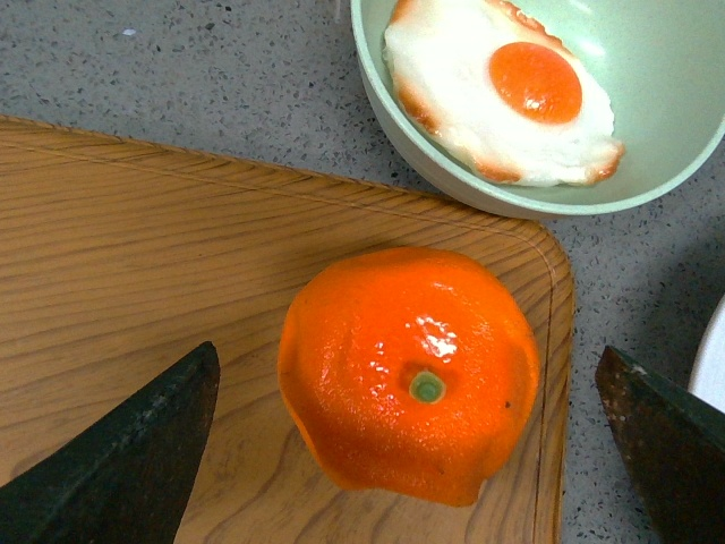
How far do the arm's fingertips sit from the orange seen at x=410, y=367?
4 mm.
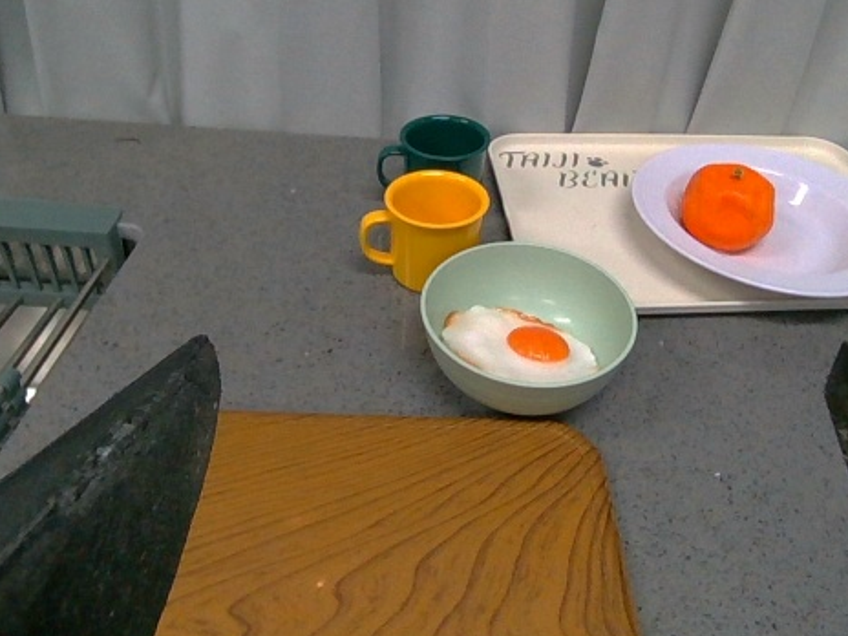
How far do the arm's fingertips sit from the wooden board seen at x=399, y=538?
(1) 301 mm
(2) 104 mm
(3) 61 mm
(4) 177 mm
1
